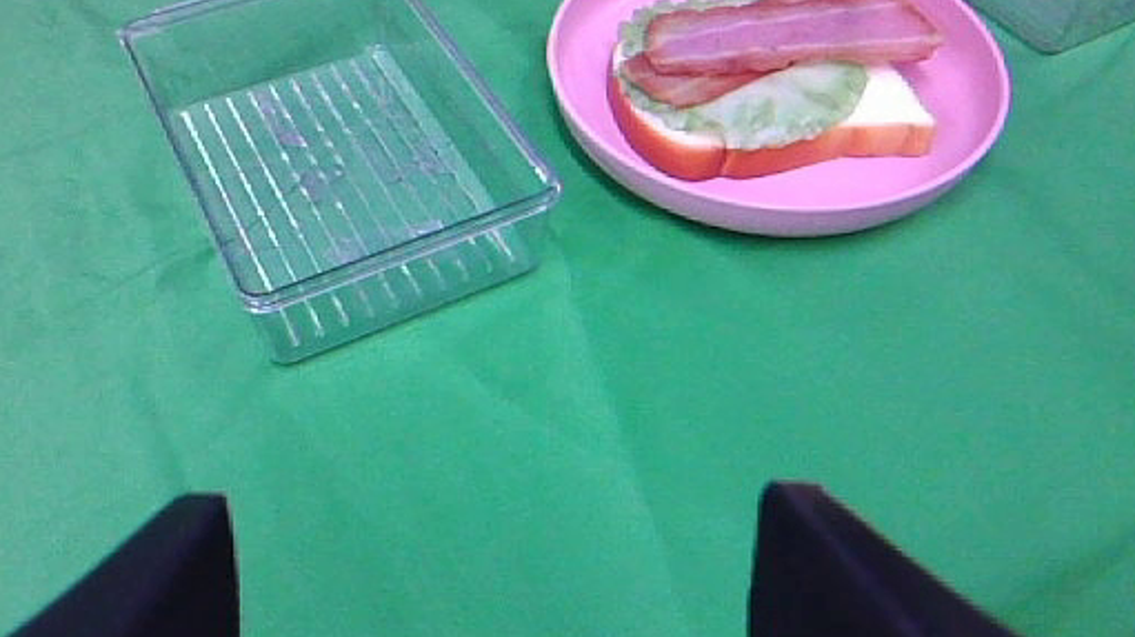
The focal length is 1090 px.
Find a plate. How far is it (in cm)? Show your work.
Pixel: (965, 83)
Endpoints: (552, 24), (996, 135)
Size in the image = √((996 − 552)² + (135 − 24)²) = 458 px
True size ≈ 20.6 cm
Distance from the camera = focal length × true size / size in the image = 1090 × 20.6 / 458 = 49.0 cm
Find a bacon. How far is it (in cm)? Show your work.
Pixel: (871, 25)
Endpoints: (648, 35), (920, 14)
Size in the image = √((920 − 648)² + (35 − 14)²) = 273 px
True size ≈ 13.0 cm
Distance from the camera = focal length × true size / size in the image = 1090 × 13.0 / 273 = 51.9 cm
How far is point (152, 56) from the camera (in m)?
0.520
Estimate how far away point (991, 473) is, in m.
0.404
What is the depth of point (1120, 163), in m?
0.508
